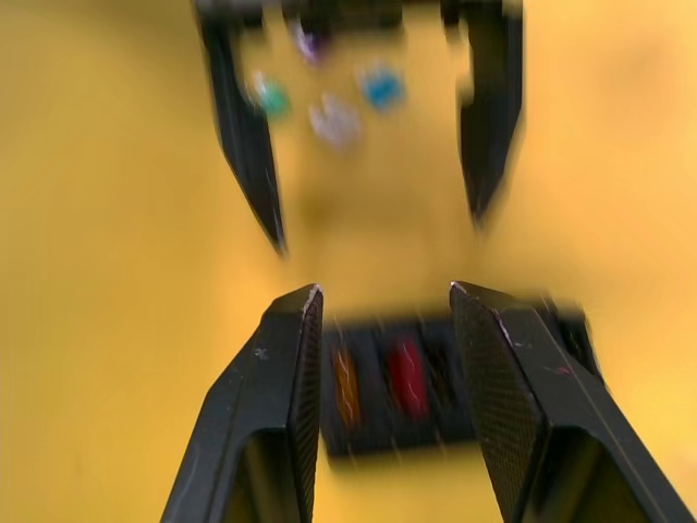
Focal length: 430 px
Input: I'm about to grab the red fuse near <405, 359>. How wide is it in cm?
Output: 1.0 cm
Input: What distance separates the red fuse near <405, 359> from the camera in cm?
Output: 14.7 cm
Input: How big is the red fuse near <405, 359> along its longest side in cm?
Output: 2.5 cm
